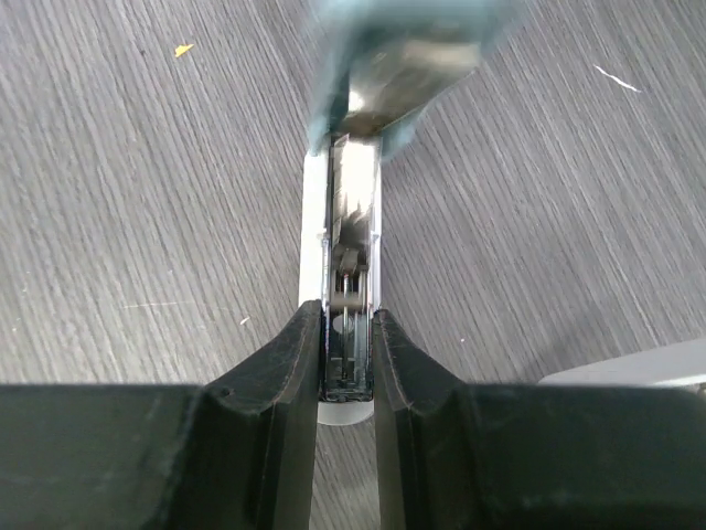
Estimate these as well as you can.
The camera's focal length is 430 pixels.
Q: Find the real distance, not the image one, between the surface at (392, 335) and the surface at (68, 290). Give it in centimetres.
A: About 12.1 cm.
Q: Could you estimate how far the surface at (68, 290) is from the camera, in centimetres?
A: About 15.4 cm.
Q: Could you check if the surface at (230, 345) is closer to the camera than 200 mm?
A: Yes.
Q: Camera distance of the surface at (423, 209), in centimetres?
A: About 17.8 cm.
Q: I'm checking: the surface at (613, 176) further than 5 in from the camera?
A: Yes.
